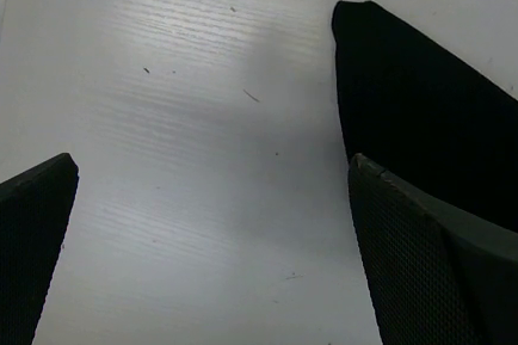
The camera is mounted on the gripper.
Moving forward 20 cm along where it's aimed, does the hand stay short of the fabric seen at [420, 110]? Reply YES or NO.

NO

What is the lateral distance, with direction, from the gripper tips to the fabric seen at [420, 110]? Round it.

Something like 13 cm to the right.

